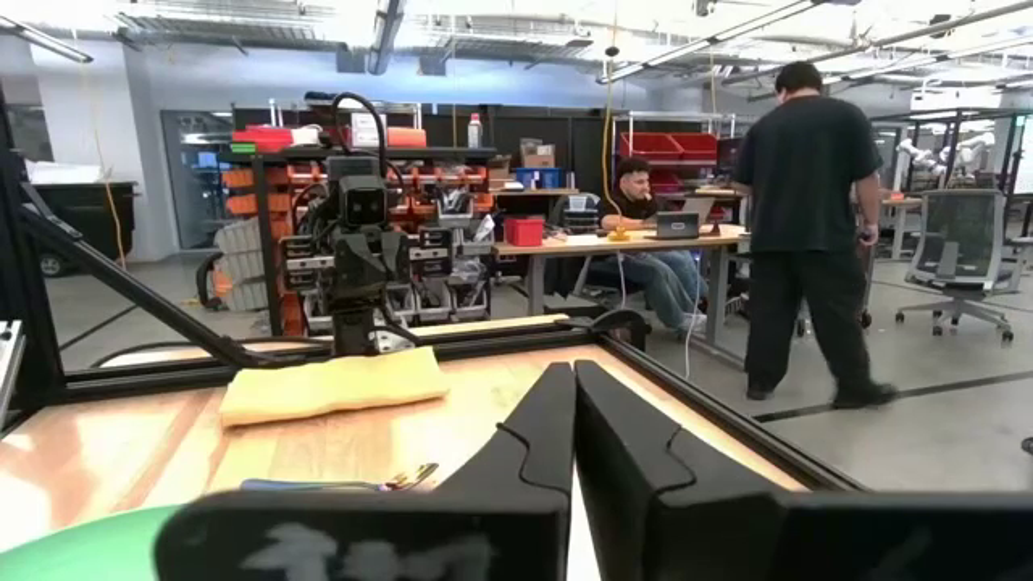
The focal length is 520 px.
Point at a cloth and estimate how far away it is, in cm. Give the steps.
Location: (310, 389)
Edge pixels: (223, 400), (439, 372)
Apparent size = sqrt((439 - 223)**2 + (400 - 372)**2) = 218 px
True size ~ 24.1 cm
Depth = focal length * true size / apparent size = 520 * 24.1 / 218 = 57.5 cm
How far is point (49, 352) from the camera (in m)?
0.61
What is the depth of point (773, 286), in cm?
234.1
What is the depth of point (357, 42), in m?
4.82
